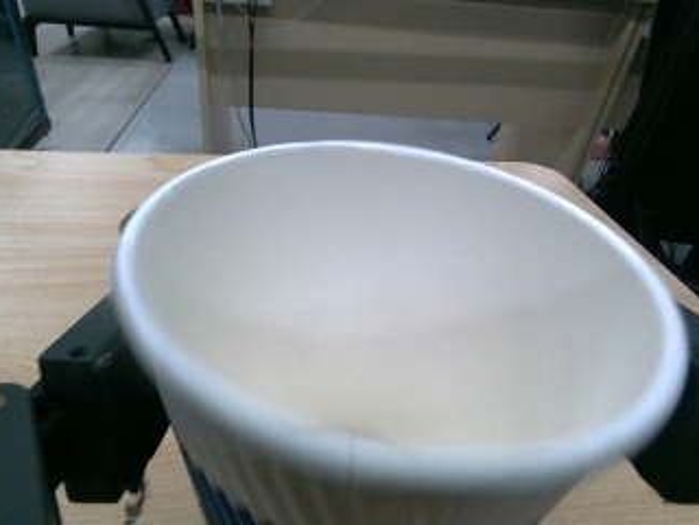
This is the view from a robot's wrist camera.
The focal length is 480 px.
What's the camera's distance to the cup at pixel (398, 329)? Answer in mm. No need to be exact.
I'd estimate 96 millimeters.
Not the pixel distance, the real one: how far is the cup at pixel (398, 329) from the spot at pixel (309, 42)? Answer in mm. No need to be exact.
approx 1320 millimeters
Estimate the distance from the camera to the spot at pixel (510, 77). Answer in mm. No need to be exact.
About 1399 millimeters.
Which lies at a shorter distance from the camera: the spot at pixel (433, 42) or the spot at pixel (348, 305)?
The spot at pixel (348, 305), by the look of it.
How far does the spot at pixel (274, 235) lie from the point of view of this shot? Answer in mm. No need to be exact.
The depth is 85 millimeters.
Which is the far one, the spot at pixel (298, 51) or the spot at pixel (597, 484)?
The spot at pixel (298, 51), I'd say.
